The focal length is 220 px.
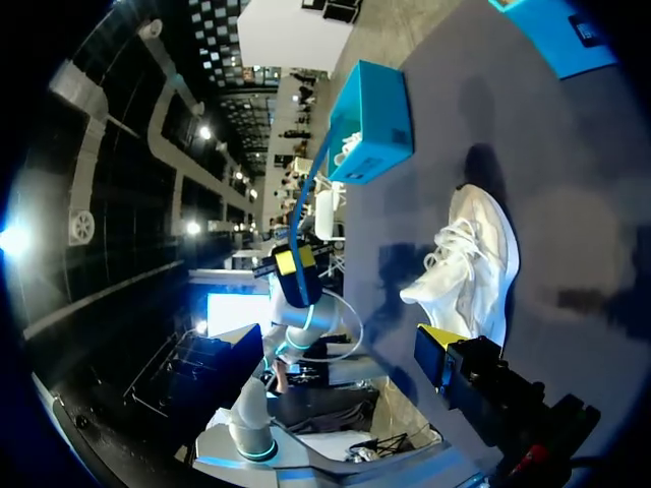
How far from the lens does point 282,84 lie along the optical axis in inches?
202.03

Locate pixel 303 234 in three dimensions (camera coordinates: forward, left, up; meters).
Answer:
(3.575, 0.607, 0.263)

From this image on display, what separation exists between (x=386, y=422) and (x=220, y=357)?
2.825m

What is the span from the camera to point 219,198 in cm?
683.1

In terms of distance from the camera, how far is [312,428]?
2250 mm

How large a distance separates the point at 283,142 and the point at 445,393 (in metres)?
7.357

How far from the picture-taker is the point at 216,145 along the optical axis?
20.754ft

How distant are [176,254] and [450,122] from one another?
23.487 feet

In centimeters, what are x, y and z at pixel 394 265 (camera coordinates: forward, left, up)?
(58.9, -15.4, -4.5)

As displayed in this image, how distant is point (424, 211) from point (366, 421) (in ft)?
10.132

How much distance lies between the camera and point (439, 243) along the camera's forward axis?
0.887 feet

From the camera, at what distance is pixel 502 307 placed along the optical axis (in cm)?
23.2

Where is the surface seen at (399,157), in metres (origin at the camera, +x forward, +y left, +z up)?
(0.504, -0.155, 0.241)

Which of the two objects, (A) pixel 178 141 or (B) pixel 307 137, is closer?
(A) pixel 178 141

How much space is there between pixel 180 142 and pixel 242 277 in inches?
187.74

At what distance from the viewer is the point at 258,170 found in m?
7.046

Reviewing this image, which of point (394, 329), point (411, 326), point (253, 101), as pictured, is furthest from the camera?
point (253, 101)

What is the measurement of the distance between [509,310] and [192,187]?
7.687m

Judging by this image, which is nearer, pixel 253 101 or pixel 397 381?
pixel 397 381

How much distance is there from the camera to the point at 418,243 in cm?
47.9

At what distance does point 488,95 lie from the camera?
22.4 cm

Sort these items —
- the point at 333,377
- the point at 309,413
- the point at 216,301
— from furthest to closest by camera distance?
1. the point at 309,413
2. the point at 216,301
3. the point at 333,377

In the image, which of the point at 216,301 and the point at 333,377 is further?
the point at 216,301
